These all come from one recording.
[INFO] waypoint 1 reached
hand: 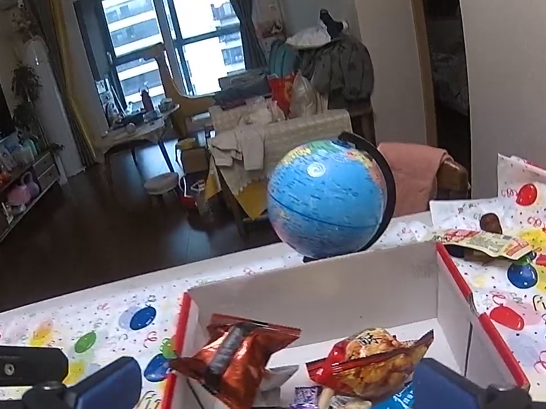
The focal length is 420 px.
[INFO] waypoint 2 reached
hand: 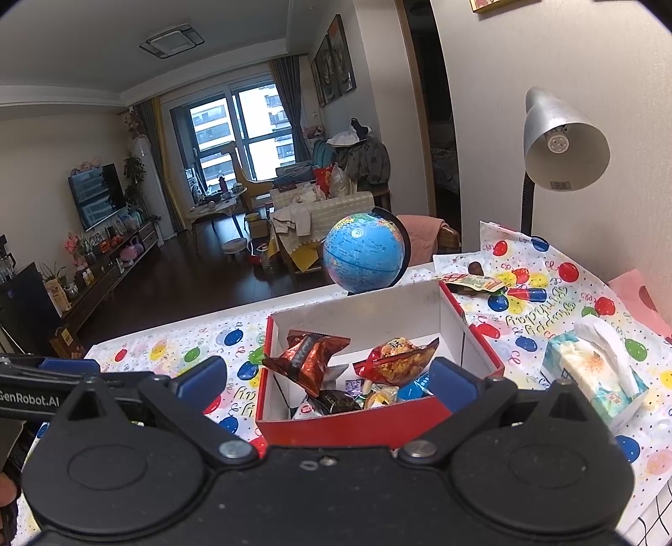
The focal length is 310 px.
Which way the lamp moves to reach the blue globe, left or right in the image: left.
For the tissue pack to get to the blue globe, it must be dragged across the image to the left.
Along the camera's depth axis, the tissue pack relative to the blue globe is closer.
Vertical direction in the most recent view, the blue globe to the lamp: up.
